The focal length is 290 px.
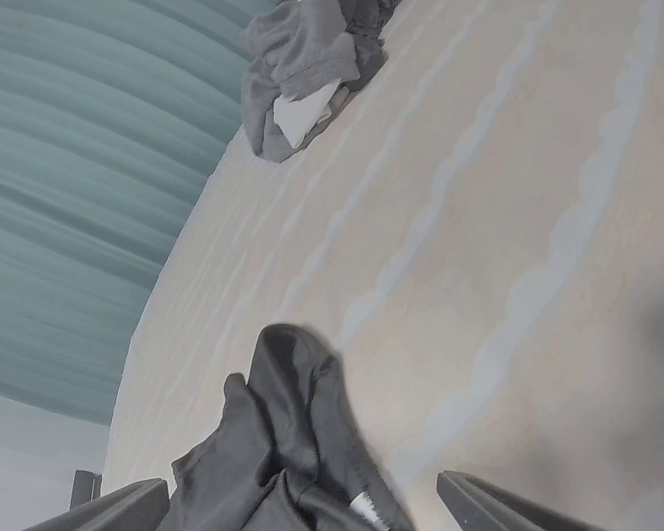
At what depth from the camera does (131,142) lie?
1.250 meters

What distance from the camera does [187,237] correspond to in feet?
3.043

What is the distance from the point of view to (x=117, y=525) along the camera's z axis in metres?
0.041

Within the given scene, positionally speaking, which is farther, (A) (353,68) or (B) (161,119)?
(B) (161,119)

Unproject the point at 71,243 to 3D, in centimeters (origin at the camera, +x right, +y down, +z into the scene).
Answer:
(-140.9, -19.8, 128.4)

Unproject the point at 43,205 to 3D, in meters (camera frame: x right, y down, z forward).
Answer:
(-1.475, -0.407, 1.144)

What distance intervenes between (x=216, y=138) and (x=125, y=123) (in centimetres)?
45.8

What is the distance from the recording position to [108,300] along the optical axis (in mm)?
1493

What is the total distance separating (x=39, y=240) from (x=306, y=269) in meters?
1.851

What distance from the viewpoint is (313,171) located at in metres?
0.304

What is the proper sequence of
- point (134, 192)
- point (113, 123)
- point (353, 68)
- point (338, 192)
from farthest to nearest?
point (134, 192)
point (113, 123)
point (353, 68)
point (338, 192)

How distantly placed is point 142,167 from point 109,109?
33.6 cm

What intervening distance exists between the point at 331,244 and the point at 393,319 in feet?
0.296

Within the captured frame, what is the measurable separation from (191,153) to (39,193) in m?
0.843

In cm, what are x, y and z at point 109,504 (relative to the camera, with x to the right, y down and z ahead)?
(-5.6, 5.8, 4.6)

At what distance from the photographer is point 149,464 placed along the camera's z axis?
335 millimetres

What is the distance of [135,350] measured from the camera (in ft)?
3.209

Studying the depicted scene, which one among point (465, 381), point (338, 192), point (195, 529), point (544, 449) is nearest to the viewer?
point (544, 449)

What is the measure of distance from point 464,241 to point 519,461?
0.094 metres

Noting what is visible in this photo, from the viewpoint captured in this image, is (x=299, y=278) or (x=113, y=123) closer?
(x=299, y=278)

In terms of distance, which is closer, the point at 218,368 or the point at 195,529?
the point at 195,529

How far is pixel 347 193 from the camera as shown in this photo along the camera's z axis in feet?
0.767

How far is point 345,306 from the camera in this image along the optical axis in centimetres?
17.6
